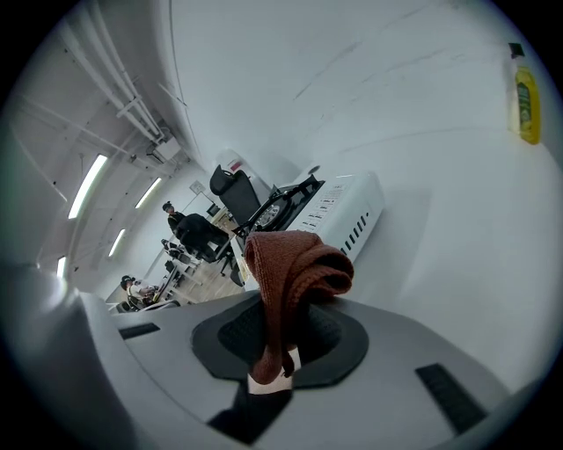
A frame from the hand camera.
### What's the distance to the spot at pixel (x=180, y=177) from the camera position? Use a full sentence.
The distance between the lens and the spot at pixel (x=180, y=177) is 3.81 m.

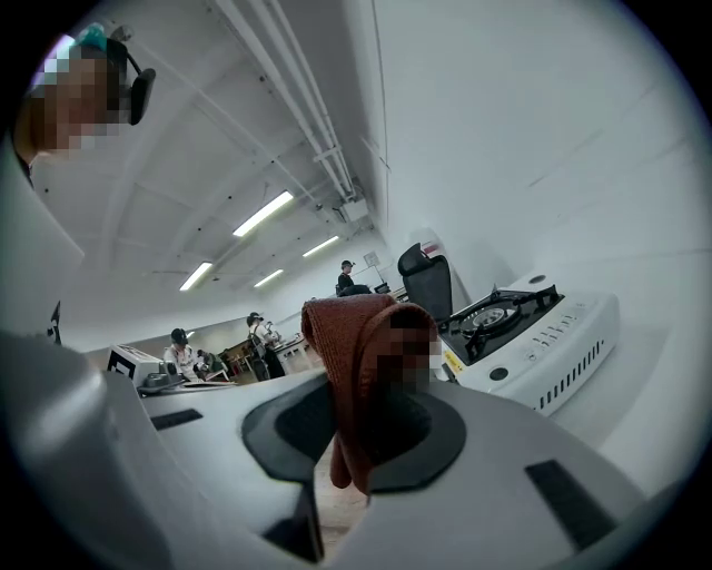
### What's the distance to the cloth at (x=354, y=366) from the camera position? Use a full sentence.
The distance between the lens and the cloth at (x=354, y=366) is 0.08 m.

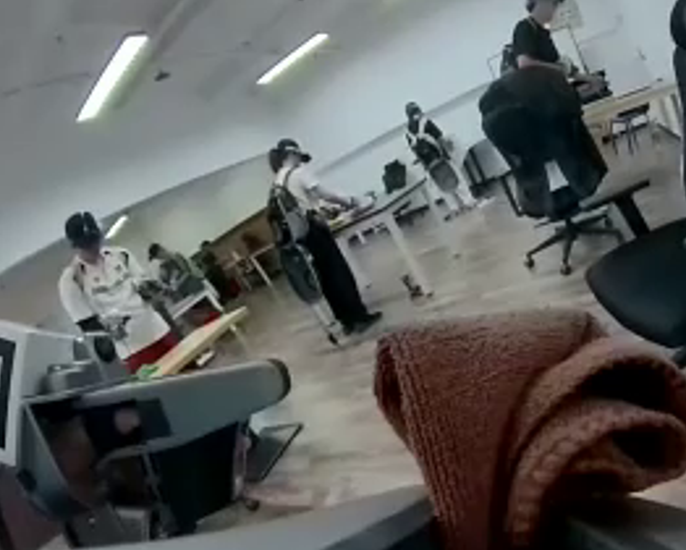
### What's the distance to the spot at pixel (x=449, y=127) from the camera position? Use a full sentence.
The distance between the lens and the spot at pixel (x=449, y=127) is 5.01 m.

